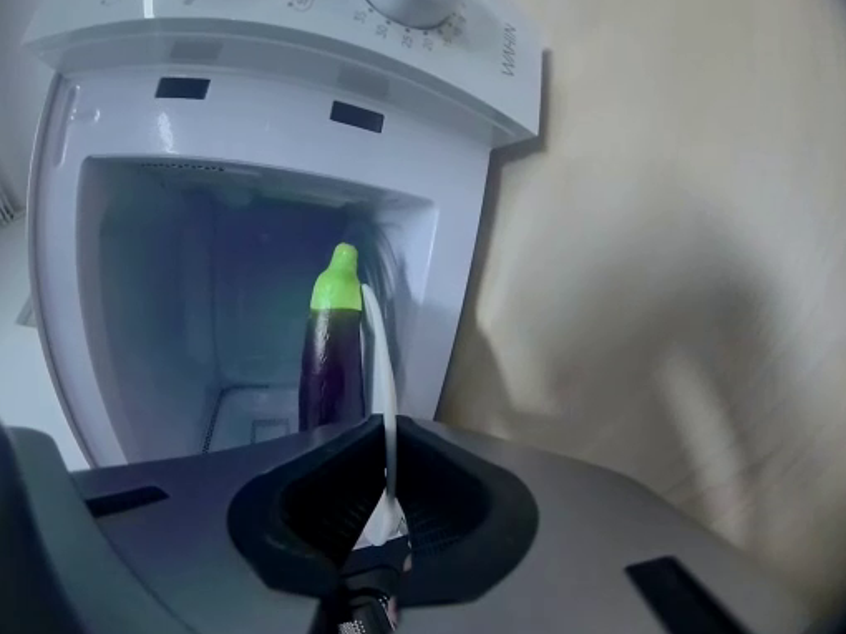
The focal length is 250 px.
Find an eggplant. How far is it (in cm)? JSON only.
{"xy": [330, 367], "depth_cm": 13.2}
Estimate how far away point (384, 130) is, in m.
0.110
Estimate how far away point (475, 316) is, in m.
0.167
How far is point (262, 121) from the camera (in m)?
0.089
